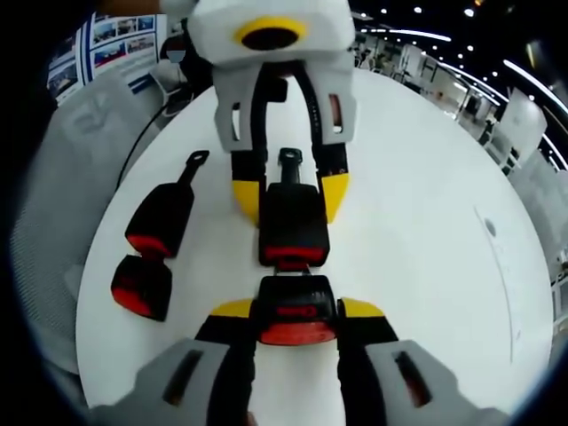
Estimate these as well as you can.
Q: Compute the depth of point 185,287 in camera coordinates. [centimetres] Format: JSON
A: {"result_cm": 12.8}
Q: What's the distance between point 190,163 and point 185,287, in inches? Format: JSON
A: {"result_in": 5.9}
